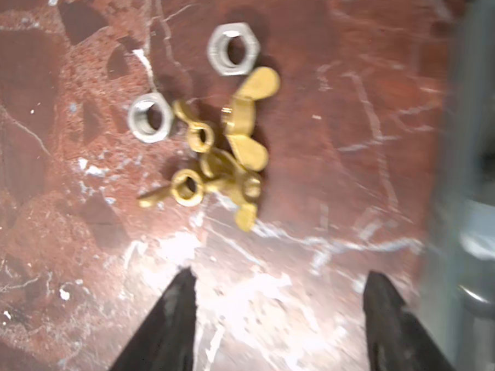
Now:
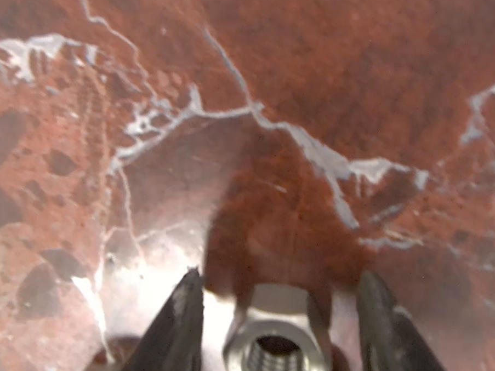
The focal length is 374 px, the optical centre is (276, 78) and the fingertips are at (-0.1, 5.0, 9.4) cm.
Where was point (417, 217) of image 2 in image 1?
out of view
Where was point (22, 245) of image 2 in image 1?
[107, 38]
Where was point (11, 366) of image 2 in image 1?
[104, 110]
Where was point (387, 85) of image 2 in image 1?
out of view
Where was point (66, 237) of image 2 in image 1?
[129, 28]
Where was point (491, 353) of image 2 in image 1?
[345, 40]
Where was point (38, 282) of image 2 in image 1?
[116, 57]
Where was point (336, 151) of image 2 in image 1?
out of view
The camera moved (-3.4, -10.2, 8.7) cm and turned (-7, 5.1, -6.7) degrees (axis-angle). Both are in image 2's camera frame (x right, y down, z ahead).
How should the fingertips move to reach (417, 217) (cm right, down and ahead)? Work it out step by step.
In image 1: out of view, so can't triangulate
Depth ≈ 9.3 cm
Right of the camera ≈ 3.6 cm
Down from the camera ≈ 3.3 cm
Offset = (right, down, depth) − fingertips = (3.6, 3.3, 9.3) − (-0.1, 5.0, 9.4) = (3.7, -1.7, -0.1) cm
Between the fingers? maybe
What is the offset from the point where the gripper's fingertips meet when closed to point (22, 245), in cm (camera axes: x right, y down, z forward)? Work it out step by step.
In image 1: (107, 38)
Lens distortion: small
Without the rotation = (107, 38) rotated by (7, -5.1, 6.7) degrees = (69, -35)
Shift in y = -35 − 245 = -280 px
Pixels from centre = -35 − 78 = -113 px
Depth = (focal length × move down − pixels from centre × move ahead) / shift = (374 × (-10.2) − (-113) × 8.7) / (-280) = (-3814.8 − (-983.1)) / (-280) = -2831.7 / (-280) = 10.1 cm
Right of the camera ≈ -6.9 cm
Down from the camera ≈ 4.2 cm
Offset = (right, down, depth) − fingertips = (-6.9, 4.2, 10.1) − (-0.1, 5.0, 9.4) = (-6.8, -0.8, 0.7) cm
Between the fingers? no
